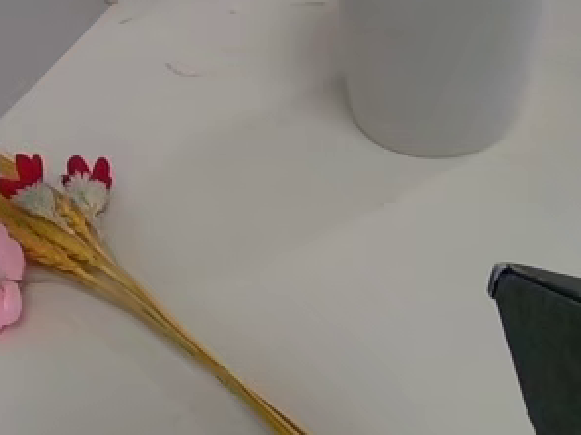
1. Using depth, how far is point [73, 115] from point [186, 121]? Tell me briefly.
Approximately 6.2cm.
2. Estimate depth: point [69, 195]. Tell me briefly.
I'd estimate 33.1cm.
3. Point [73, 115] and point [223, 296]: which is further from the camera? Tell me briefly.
I think point [73, 115].
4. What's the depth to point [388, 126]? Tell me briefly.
About 33.2cm from the camera.
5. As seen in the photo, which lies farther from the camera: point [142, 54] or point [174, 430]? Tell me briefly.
Point [142, 54] sits farther back.
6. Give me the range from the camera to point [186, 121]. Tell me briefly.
37.2cm from the camera.
